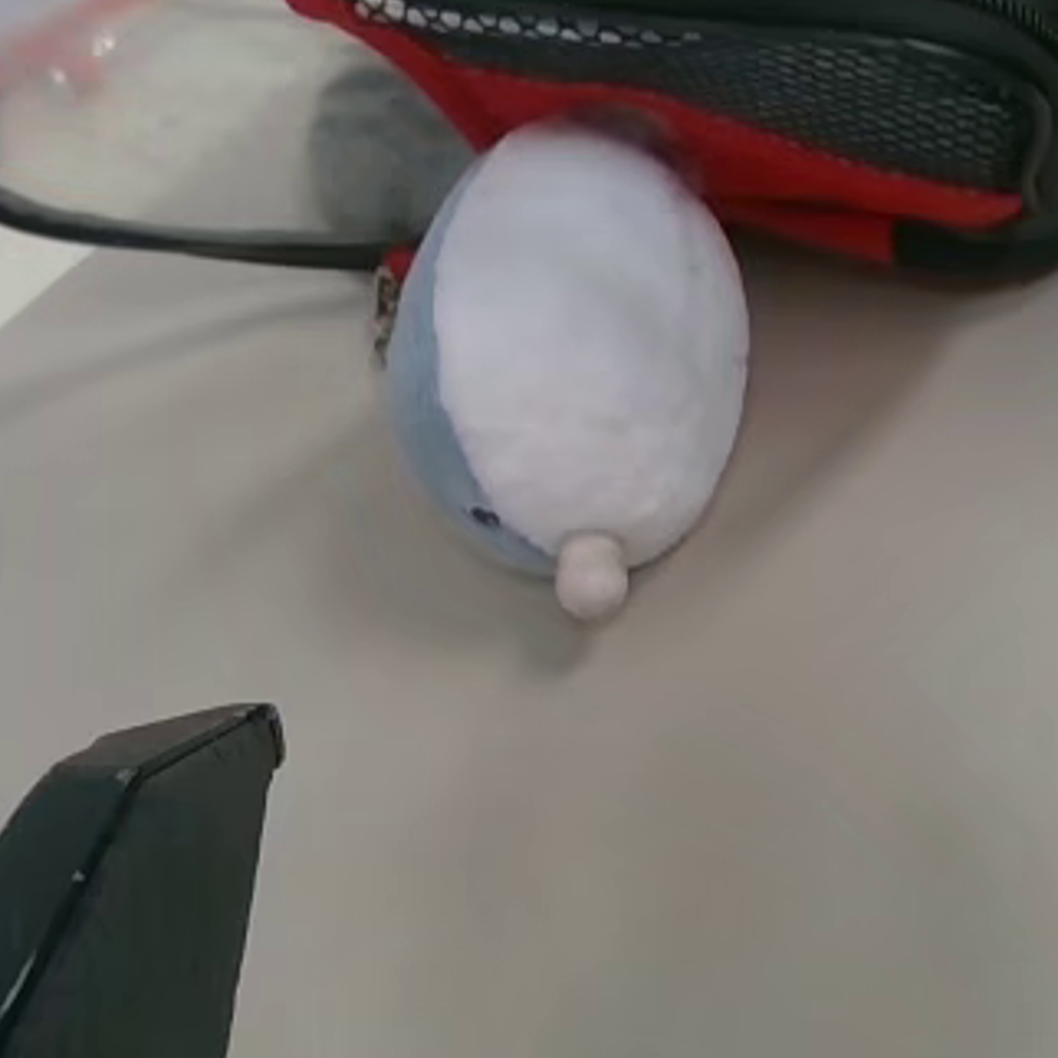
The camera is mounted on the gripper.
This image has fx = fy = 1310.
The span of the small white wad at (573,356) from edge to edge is 3 in.
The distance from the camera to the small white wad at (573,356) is 9 in.
